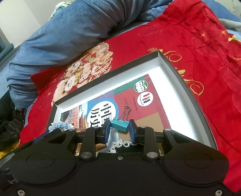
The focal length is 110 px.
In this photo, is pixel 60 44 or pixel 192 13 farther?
pixel 60 44

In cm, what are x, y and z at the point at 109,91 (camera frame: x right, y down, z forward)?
(-2.5, -0.9, 25.4)

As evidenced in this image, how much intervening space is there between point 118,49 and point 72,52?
9.85 inches

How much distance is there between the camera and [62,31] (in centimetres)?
40.0

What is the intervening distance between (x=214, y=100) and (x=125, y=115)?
0.518 feet

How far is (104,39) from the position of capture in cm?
54.0

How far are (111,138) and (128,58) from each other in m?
0.24

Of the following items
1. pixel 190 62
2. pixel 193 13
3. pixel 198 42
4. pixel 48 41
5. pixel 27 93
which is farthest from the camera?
pixel 27 93

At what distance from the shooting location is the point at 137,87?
0.22 m

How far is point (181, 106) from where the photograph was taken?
0.16m

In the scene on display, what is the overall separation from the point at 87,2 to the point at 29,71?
1.496 ft

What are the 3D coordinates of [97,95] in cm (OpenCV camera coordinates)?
(-5.5, 0.0, 26.8)

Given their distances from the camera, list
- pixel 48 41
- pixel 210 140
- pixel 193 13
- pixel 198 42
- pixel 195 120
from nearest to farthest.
pixel 210 140 → pixel 195 120 → pixel 198 42 → pixel 193 13 → pixel 48 41

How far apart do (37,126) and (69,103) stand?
206 millimetres

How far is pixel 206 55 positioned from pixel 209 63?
0.089 feet

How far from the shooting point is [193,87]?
166mm

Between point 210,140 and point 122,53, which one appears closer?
point 210,140

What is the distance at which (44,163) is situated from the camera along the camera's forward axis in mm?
41

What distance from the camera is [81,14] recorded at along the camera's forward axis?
0.37 m

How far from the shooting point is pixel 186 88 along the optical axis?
134mm

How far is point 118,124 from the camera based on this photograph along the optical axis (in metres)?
0.14

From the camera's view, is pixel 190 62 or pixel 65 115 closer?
pixel 190 62

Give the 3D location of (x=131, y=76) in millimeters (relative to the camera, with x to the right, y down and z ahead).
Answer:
(24, -41, 242)
